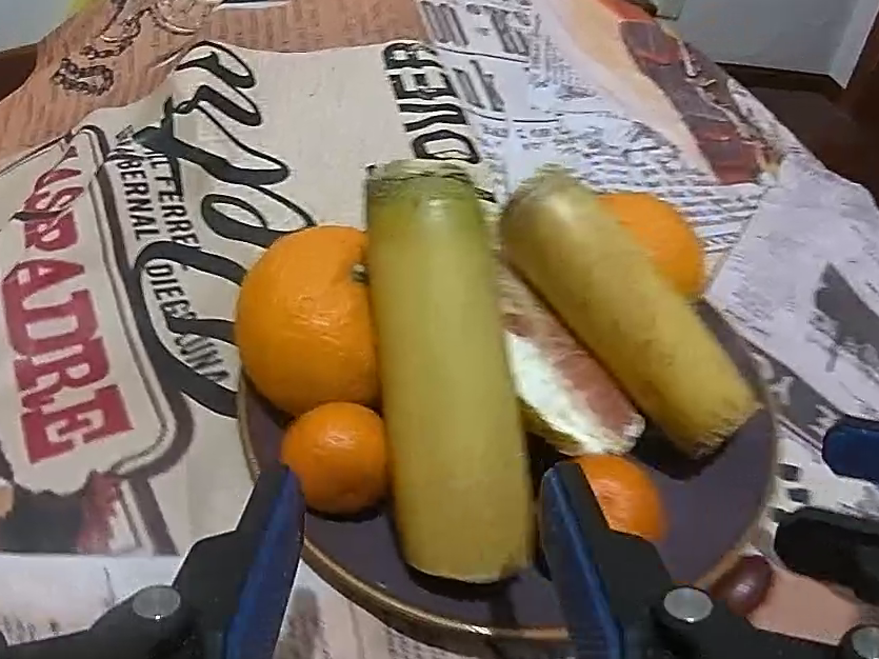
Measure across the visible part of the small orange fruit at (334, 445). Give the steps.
Actual span ≈ 3.2 cm
Edges: (314, 409), (370, 506)
Apparent span = √((370 - 314)² + (506 - 409)²) = 112 px
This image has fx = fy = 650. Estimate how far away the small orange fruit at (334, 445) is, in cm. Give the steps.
Depth = focal length × actual span / apparent span = 650 × 3.2 / 112 = 18.6 cm
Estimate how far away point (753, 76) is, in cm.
184.5
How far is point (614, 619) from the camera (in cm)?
7.4
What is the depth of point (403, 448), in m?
0.17
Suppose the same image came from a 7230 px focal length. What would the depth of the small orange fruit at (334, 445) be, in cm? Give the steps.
Depth = focal length × actual span / apparent span = 7230 × 3.2 / 112 = 206.6 cm
